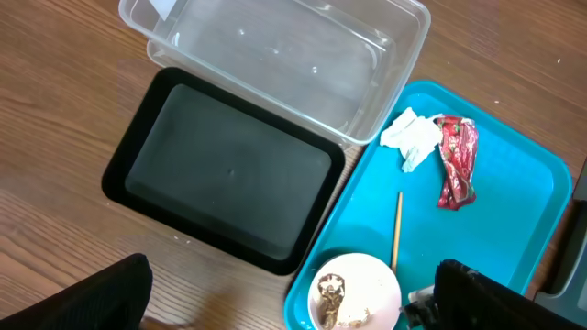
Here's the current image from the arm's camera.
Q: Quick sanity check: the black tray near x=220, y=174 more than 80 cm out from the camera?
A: no
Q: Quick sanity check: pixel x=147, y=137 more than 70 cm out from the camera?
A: no
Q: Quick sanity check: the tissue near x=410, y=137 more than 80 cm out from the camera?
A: no
